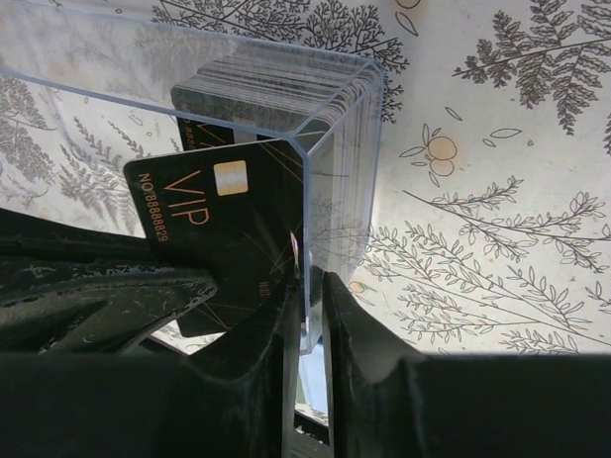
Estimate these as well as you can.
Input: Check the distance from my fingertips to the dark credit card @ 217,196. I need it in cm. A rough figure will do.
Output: around 4 cm
